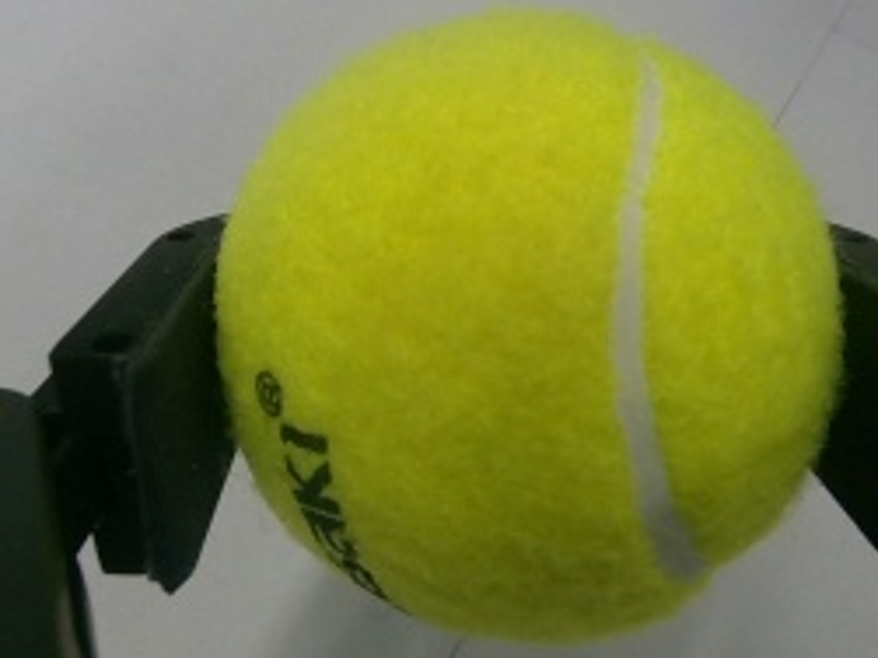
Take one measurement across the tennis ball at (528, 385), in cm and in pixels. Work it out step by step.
True span ~ 5.2 cm
Edge pixels: (528, 12), (528, 638)
Span in the image = 638 - 12 = 626 px
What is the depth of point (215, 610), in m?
0.149
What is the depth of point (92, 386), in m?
0.071
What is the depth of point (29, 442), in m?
0.069
